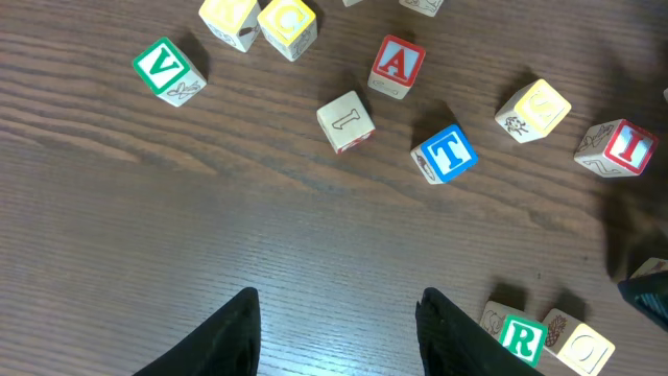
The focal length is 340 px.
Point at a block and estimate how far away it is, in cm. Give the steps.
Location: (168, 72)
Opposite edges: (150, 89), (187, 58)
Apparent size = √((187 - 150)² + (89 - 58)²) = 48 px
Physical size ≈ 3.2 cm
Depth = focal length × physical size / apparent size = 340 × 3.2 / 48 = 22.7 cm
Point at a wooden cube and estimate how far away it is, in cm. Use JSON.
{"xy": [537, 108], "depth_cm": 22.8}
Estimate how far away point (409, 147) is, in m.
0.257
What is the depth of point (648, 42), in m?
0.261
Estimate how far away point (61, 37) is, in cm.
25.6
